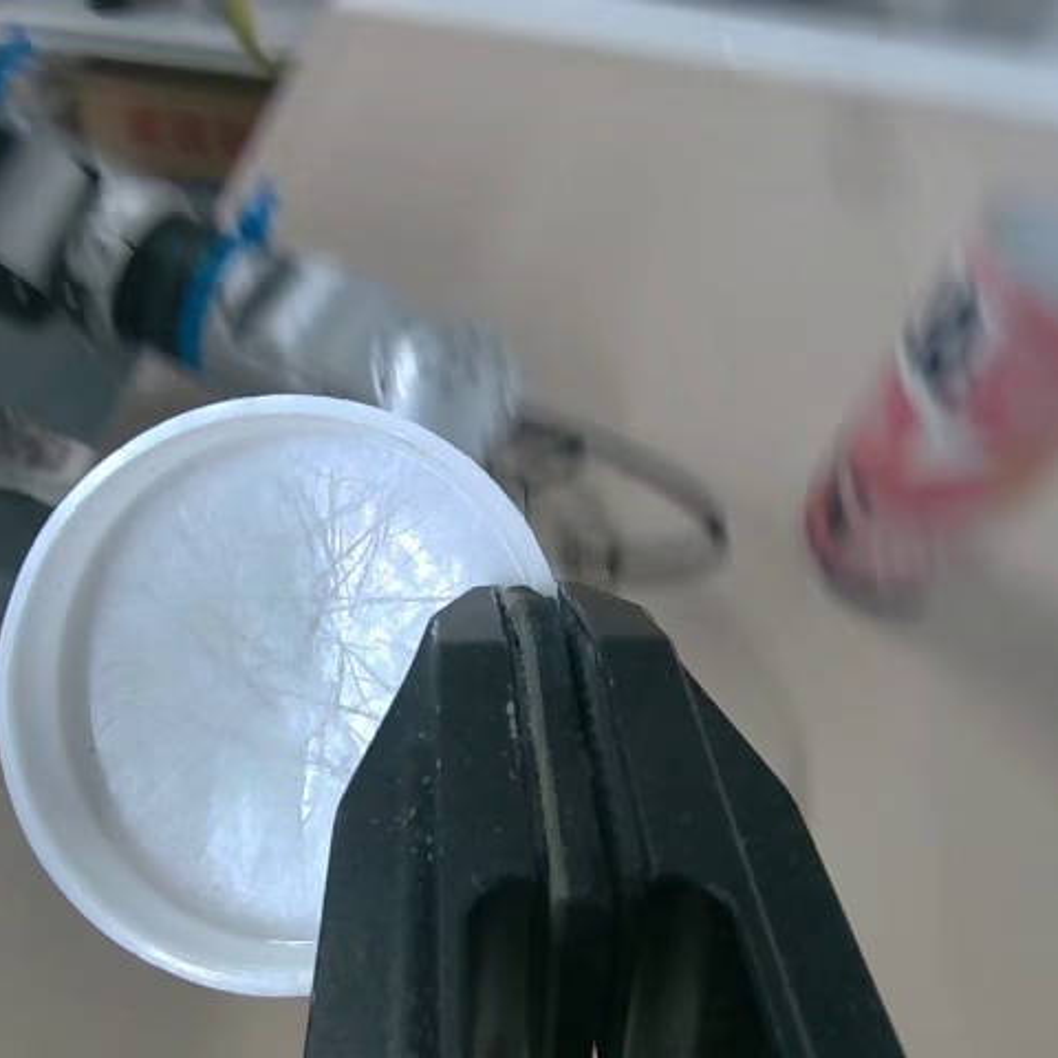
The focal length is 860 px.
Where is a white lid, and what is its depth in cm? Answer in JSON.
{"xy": [221, 605], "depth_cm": 11.3}
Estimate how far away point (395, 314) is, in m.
0.320
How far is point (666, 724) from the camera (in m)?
0.067
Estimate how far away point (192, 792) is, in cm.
10.8
